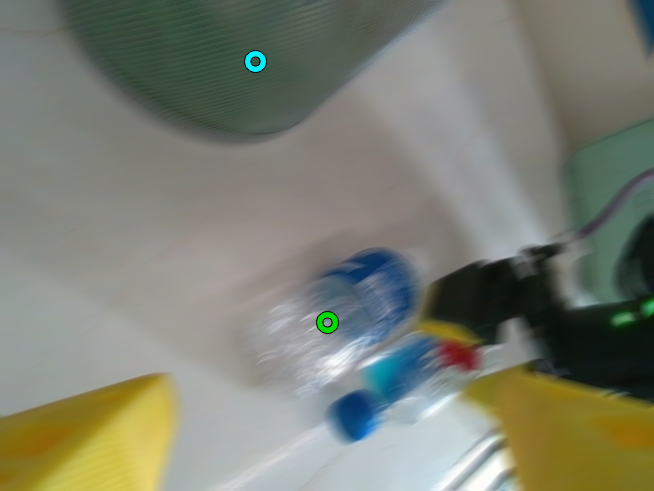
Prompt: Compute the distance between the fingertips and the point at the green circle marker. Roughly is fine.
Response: 0.17 m

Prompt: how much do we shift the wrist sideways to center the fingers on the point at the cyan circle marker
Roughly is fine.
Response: left 0.04 m

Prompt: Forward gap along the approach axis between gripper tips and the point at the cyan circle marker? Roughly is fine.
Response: 0.17 m

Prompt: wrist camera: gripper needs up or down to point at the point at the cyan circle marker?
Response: up

